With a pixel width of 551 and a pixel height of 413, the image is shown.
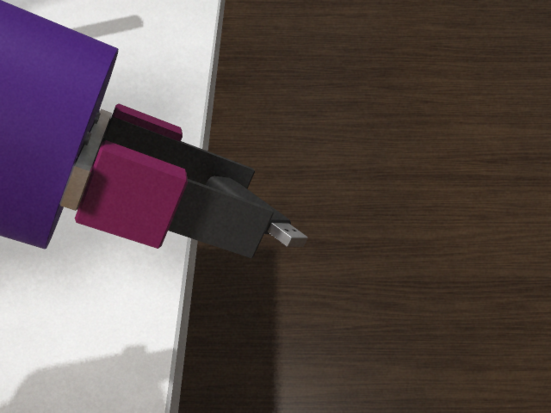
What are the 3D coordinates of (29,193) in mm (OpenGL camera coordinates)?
(-82, 4, -200)

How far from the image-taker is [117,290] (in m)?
0.343

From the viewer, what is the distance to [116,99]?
467 mm

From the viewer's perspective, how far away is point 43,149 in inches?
7.71

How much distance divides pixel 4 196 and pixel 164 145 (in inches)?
3.27

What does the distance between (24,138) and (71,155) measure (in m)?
0.015

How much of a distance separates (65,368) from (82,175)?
0.153m

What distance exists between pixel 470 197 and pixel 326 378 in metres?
0.634

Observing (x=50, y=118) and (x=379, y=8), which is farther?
(x=379, y=8)

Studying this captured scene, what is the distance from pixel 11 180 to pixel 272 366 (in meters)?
1.053

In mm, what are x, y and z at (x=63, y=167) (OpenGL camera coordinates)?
(-70, 13, -198)

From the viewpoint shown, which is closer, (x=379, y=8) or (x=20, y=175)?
(x=20, y=175)

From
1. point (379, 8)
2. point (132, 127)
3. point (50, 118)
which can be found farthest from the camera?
point (379, 8)

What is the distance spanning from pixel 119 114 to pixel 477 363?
1111mm

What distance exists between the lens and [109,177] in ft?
0.673

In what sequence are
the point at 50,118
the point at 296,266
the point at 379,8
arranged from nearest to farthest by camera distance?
the point at 50,118, the point at 296,266, the point at 379,8

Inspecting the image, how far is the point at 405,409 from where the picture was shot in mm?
1134

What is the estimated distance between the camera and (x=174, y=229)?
22.8cm

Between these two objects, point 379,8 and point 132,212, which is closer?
point 132,212

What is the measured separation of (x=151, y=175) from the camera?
0.207 meters

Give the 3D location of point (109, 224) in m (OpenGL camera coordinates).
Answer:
(-0.058, -0.006, -0.211)

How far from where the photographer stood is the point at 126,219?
212mm

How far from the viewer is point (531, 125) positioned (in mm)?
1722
